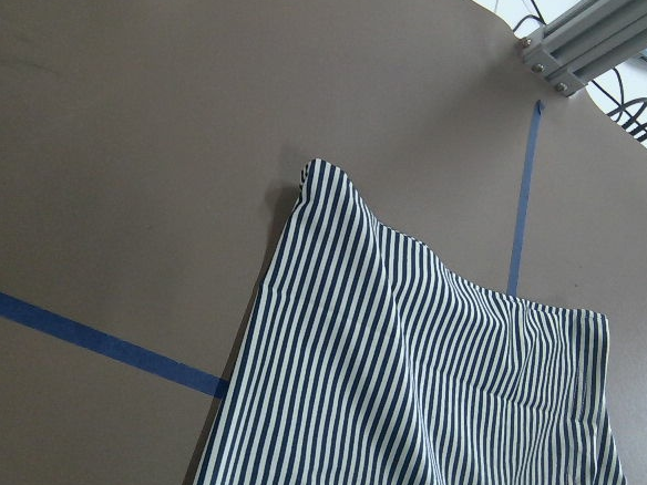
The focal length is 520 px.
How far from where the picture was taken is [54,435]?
0.759 feet

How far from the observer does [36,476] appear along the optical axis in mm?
223

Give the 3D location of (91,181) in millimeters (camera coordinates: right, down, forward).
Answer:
(-122, -32, 271)

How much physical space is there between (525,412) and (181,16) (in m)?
0.36

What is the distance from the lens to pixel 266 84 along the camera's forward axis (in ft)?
1.13

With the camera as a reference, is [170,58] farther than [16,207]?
Yes

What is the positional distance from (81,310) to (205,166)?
10.8cm

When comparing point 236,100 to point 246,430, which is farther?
point 236,100

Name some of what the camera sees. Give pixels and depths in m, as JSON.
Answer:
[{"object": "shirt", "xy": [430, 404], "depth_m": 0.333}]

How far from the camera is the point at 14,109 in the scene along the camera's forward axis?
263 mm

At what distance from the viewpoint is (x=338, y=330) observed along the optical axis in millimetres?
311

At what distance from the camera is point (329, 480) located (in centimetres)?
28.5

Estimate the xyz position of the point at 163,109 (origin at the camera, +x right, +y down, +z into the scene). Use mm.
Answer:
(-94, -78, 303)

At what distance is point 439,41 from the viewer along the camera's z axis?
44.4cm

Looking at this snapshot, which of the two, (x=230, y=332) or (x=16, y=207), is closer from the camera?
(x=16, y=207)

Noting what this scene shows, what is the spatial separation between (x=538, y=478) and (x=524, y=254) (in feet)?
0.56

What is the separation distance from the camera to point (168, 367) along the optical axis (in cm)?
26.4

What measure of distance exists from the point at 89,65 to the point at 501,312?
319mm
